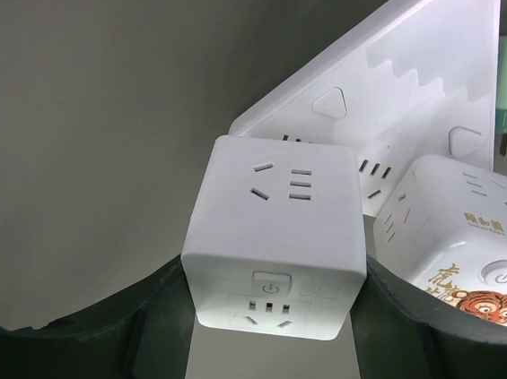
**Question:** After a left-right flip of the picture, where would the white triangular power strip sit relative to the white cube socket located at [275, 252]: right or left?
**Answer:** Left

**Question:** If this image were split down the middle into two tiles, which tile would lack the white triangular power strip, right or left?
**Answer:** Left

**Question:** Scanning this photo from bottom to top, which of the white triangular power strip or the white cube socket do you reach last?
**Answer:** The white triangular power strip

